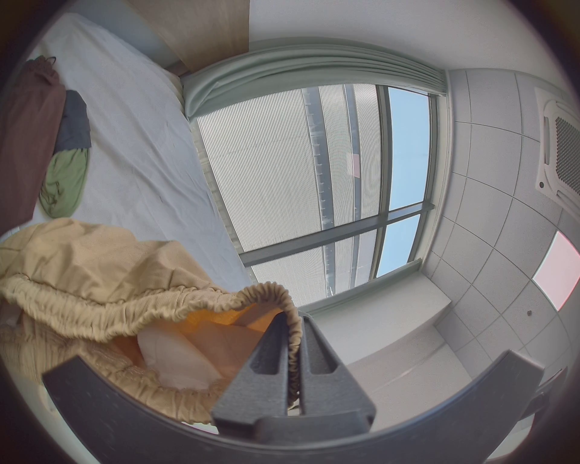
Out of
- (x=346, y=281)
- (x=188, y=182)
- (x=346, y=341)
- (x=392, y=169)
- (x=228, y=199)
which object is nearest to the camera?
(x=188, y=182)

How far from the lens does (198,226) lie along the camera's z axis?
742mm

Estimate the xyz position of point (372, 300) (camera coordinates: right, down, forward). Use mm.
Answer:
(1211, 1003, 2030)

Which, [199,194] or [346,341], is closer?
[199,194]

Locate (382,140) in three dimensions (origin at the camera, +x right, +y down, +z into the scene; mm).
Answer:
(919, -905, 1273)

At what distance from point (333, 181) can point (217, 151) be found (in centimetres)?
101.3

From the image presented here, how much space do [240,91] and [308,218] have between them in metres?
1.203

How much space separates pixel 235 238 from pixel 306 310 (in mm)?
1289

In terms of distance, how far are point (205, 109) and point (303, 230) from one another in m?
1.331

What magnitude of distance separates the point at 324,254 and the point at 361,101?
1.546 meters

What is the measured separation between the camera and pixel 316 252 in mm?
1641

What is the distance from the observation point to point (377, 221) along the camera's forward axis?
1650mm

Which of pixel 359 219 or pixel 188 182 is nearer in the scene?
pixel 188 182

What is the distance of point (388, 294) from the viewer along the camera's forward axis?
205.4 cm

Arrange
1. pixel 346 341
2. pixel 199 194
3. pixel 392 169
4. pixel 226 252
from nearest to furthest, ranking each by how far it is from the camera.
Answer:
pixel 199 194
pixel 226 252
pixel 392 169
pixel 346 341

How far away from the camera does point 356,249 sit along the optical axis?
70.11 inches

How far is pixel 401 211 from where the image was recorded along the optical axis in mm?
1739

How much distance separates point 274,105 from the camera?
92.9cm

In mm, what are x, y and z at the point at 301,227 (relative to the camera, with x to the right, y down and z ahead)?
(112, -46, 1579)

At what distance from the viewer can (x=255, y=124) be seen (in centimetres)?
98.0

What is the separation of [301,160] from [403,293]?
2406 millimetres

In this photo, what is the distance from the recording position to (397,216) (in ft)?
5.481

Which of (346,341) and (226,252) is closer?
(226,252)
